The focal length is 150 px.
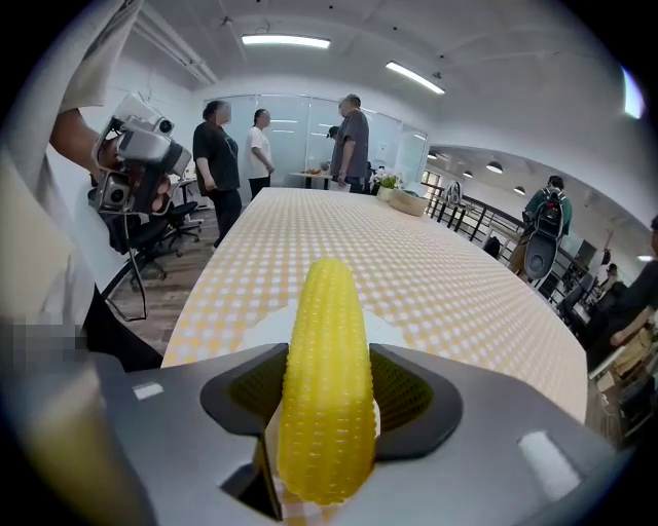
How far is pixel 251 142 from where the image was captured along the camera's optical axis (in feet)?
4.664

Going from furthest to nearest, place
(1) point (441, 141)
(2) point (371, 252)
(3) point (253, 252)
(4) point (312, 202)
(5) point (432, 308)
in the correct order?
(1) point (441, 141)
(4) point (312, 202)
(2) point (371, 252)
(3) point (253, 252)
(5) point (432, 308)

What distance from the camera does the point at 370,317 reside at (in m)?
0.171

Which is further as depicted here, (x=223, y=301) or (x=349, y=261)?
(x=349, y=261)

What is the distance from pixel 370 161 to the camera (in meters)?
3.164

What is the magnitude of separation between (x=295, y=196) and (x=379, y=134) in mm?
3736

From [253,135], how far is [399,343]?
2271mm

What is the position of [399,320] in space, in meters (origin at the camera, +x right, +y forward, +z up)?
(0.087, 0.177, -0.067)

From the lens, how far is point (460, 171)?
431.1 cm

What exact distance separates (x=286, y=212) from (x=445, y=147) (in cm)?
502.1

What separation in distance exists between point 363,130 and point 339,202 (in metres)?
1.106

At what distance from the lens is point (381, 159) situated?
3190 mm

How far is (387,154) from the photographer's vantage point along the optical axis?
3.142 meters

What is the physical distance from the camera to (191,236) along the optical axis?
1.794 metres

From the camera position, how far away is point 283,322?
146mm

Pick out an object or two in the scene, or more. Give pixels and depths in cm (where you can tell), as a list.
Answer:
- plate (266, 332): 13.5 cm
- corn cob (327, 380)

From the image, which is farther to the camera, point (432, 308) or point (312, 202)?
point (312, 202)

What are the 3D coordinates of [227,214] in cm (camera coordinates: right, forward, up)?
(-95.1, 127.7, 49.0)
